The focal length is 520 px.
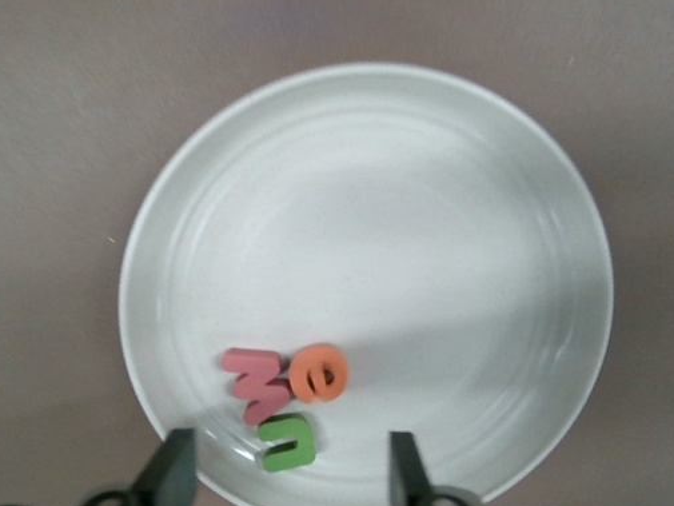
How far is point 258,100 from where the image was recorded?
7.36 inches

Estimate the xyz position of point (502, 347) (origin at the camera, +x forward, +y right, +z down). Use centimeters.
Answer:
(23.1, 7.4, 4.3)

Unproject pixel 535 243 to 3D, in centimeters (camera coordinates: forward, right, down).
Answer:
(21.7, 8.3, -0.4)

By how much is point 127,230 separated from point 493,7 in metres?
0.177

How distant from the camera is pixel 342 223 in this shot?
0.218 m

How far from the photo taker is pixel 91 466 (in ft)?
0.798

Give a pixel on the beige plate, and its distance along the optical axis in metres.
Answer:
(433, 240), 0.221 metres

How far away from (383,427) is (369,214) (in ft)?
0.329

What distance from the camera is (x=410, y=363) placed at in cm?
23.3

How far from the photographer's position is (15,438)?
0.238 m

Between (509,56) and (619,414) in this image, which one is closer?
(509,56)

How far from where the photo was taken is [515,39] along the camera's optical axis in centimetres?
21.2

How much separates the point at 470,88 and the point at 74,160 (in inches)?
6.35

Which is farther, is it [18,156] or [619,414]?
[619,414]

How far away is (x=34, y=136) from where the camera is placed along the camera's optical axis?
0.693ft

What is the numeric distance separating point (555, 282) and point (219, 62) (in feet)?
0.545

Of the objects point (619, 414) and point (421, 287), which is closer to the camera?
point (421, 287)

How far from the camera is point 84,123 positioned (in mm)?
211
